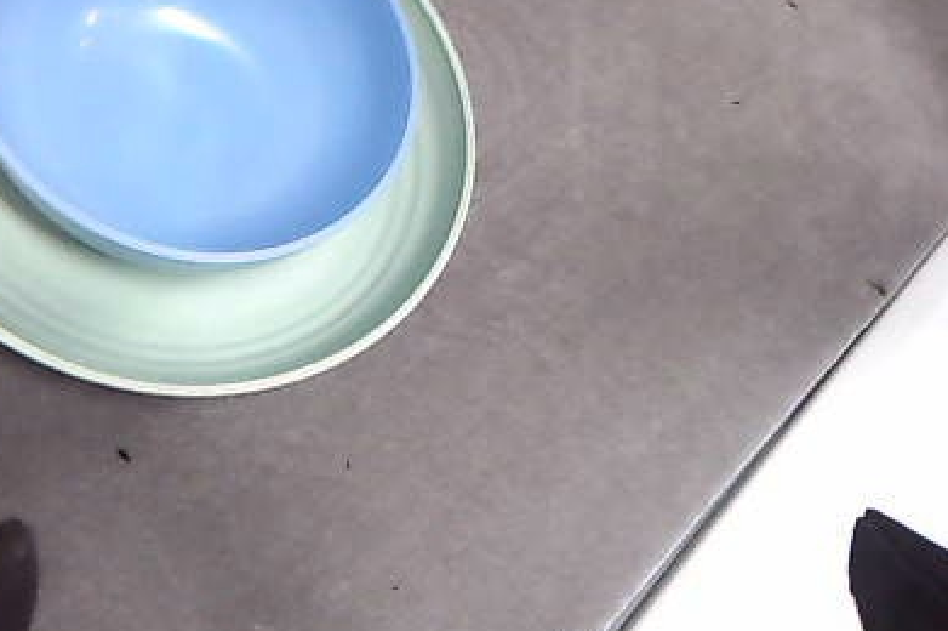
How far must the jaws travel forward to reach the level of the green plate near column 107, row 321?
It's 236 millimetres.
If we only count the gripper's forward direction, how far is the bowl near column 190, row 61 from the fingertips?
Approx. 313 millimetres.
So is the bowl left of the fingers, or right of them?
That's left.
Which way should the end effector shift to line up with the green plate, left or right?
The answer is left.
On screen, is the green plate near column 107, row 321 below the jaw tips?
No.
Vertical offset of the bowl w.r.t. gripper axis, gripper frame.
Target offset 3 millimetres up.
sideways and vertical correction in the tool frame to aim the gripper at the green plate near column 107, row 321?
The gripper should go 115 millimetres left and 71 millimetres down.
